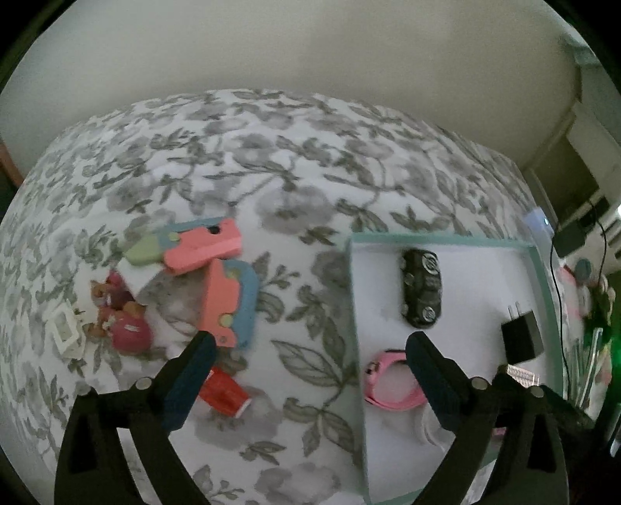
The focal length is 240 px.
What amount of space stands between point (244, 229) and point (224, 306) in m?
0.083

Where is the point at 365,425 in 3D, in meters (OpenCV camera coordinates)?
(0.044, 0.124, 0.154)

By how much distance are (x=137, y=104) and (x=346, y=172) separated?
1.663ft

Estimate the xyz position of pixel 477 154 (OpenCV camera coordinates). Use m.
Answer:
(0.326, -0.219, 0.342)

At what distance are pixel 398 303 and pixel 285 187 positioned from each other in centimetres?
15.7

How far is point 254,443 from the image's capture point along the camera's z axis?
144 mm

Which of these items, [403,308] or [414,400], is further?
[403,308]

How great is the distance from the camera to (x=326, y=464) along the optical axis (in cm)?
14.1

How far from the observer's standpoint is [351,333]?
0.623ft

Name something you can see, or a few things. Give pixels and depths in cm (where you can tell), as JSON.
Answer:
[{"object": "plain beige wall", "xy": [311, 51]}, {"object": "small red cylinder", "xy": [225, 392], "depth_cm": 14.3}, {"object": "rounded dark pink figurine", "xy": [130, 334], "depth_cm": 13.9}]

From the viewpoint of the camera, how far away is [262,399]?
16.1 centimetres

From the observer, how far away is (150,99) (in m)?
0.342

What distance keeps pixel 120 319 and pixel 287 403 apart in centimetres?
14.4

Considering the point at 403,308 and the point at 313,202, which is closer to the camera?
the point at 403,308

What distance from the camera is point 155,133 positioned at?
0.282 m

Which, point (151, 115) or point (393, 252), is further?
point (151, 115)

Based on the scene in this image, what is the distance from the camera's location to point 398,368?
177 mm

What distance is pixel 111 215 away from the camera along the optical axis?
0.212 meters
